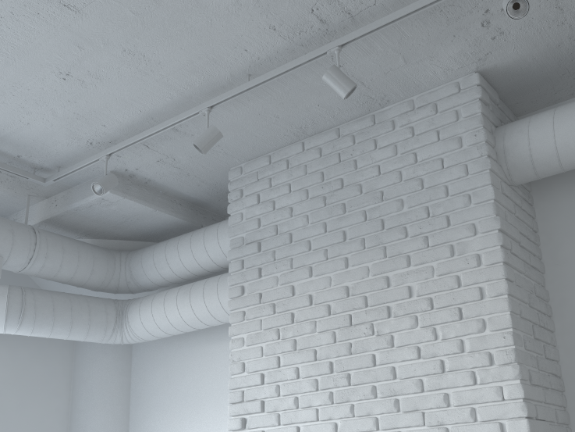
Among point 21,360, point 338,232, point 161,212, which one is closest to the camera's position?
point 338,232

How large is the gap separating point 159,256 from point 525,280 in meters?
2.47

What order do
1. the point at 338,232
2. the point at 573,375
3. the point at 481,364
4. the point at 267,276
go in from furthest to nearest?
the point at 267,276, the point at 338,232, the point at 573,375, the point at 481,364

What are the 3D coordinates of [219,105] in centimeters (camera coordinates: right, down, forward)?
(-34, -55, 351)

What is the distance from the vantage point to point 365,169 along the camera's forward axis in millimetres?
3684

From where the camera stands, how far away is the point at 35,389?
195 inches

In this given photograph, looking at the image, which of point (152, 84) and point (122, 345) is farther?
point (122, 345)

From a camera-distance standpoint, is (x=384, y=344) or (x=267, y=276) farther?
(x=267, y=276)

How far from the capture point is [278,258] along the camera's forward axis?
388 cm

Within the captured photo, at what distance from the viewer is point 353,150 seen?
3.77 metres

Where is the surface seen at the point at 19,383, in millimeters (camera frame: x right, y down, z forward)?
(-1882, 1172, 4867)

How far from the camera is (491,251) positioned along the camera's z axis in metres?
3.10

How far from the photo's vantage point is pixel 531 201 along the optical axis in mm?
3650

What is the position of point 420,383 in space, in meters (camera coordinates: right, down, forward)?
(0.61, 0.77, 3.14)

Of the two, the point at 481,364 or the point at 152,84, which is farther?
the point at 152,84

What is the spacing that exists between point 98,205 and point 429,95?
7.26ft

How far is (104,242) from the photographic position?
16.6ft

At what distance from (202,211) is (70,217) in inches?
34.9

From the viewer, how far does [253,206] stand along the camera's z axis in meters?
4.14

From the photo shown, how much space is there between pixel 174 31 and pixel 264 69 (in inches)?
19.3

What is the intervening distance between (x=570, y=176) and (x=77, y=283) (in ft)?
10.5

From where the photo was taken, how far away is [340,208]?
371 cm

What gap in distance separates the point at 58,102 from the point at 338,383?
2.02 m
